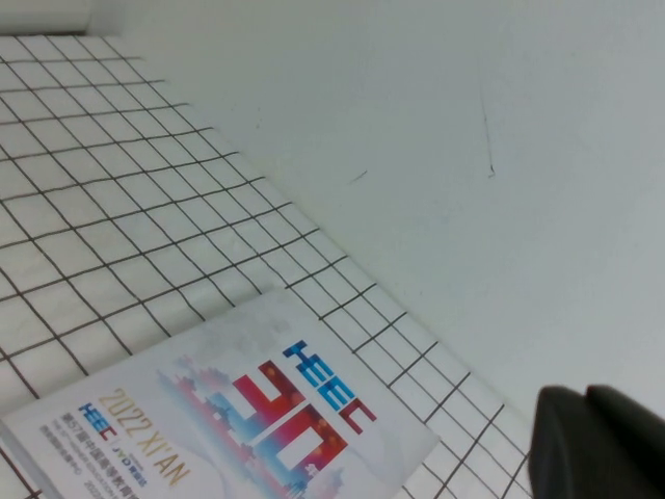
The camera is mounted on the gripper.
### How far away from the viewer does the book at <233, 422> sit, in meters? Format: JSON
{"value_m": 0.484}

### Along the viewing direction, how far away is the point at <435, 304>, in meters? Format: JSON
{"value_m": 0.680}

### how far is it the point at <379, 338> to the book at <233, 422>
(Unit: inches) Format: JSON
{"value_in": 8.4}

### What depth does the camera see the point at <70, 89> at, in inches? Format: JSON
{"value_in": 26.6}

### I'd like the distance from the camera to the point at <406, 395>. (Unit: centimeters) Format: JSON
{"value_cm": 61.1}

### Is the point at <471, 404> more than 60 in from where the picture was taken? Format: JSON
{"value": false}

